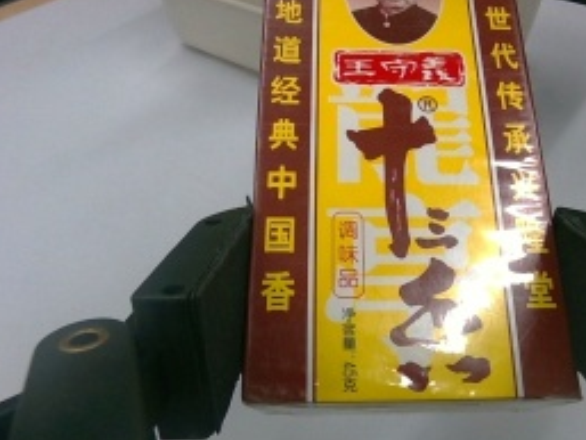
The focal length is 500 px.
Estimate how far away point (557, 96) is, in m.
0.307
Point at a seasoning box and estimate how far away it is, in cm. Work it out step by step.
Position in the image: (407, 308)
Opposite edges: (256, 199), (548, 199)
Size in pixels = 548 - 256 = 292 px
True size ≈ 5.2 cm
Depth = focal length · true size / size in pixels = 500 · 5.2 / 292 = 8.9 cm
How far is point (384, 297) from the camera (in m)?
0.081
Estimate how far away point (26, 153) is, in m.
0.271
